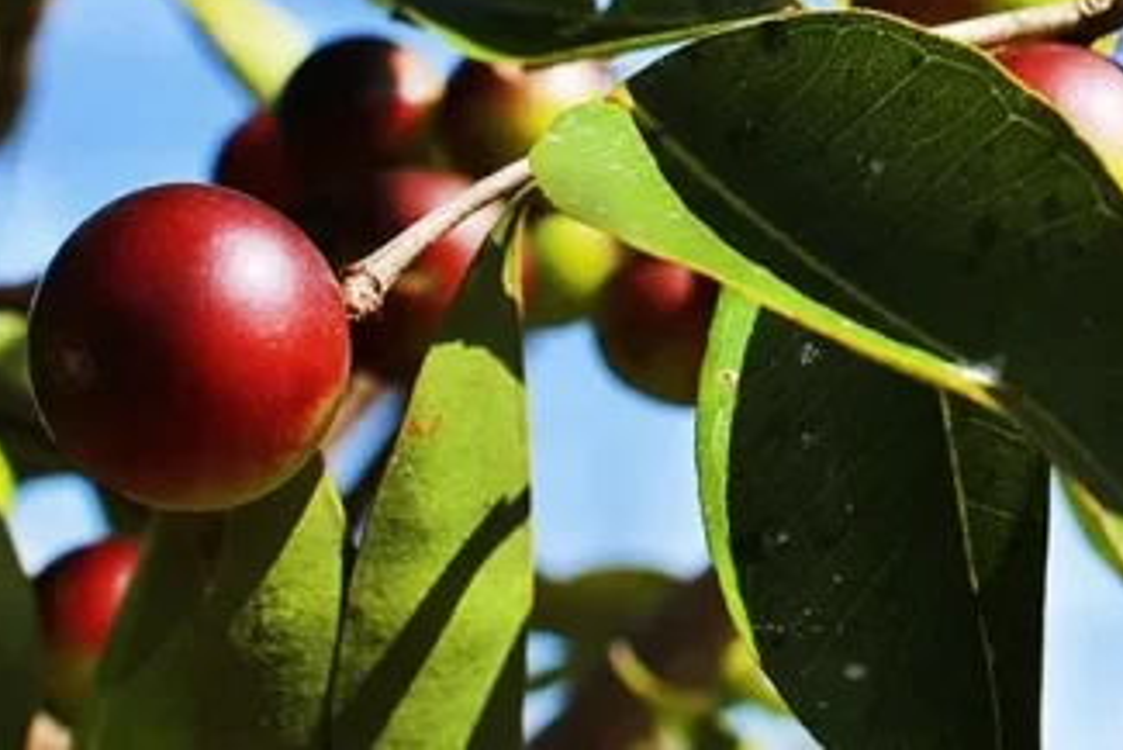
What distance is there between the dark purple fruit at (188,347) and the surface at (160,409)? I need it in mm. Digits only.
6
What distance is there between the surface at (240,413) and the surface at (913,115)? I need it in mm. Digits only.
53
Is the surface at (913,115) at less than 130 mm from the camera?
No
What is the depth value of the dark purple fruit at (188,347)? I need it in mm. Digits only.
289
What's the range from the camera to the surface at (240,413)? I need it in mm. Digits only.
293
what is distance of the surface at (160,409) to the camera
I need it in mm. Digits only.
292
